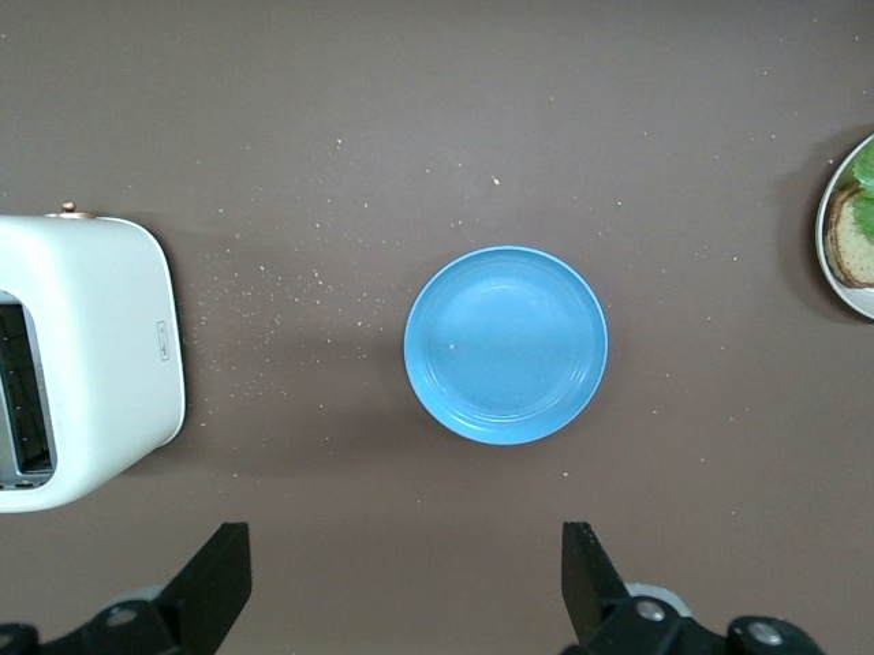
Should the operator aim the camera further right or left to push the toaster out of the frame sooner?
Options: right | left
right
If a hand at the photo's centre reaches for the toaster, does it go left or right?
Options: left | right
left
